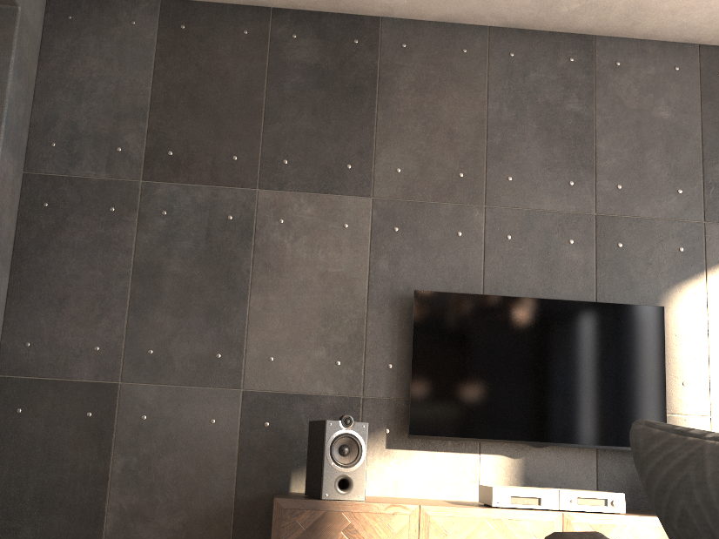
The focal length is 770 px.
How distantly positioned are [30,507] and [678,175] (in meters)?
3.65

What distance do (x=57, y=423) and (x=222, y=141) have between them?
161 centimetres

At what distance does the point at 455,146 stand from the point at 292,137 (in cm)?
85

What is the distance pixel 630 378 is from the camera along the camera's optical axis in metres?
3.77

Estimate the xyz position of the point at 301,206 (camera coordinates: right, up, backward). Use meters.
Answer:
(-0.29, 0.32, -3.92)

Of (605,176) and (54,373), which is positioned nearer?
(54,373)

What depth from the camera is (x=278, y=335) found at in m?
3.76

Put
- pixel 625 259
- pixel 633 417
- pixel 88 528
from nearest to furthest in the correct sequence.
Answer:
pixel 88 528, pixel 633 417, pixel 625 259

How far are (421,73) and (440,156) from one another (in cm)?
47

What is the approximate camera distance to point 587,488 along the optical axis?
371 centimetres

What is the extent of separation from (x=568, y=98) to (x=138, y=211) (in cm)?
233

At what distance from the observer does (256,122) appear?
4008 mm

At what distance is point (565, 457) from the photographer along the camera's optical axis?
374cm

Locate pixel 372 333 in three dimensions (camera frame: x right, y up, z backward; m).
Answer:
(0.06, -0.32, -3.80)

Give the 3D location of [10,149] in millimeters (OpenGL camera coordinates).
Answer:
(-1662, 570, -3671)

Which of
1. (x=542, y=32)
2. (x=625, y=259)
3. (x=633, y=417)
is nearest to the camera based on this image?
(x=633, y=417)

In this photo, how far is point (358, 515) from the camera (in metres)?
3.09

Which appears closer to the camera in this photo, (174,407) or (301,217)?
(174,407)

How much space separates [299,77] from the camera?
4086mm

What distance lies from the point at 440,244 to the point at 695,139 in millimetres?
1512

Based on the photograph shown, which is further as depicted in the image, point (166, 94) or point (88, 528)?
point (166, 94)

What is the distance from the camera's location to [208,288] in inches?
149

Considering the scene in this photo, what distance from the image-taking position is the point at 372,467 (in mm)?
3653
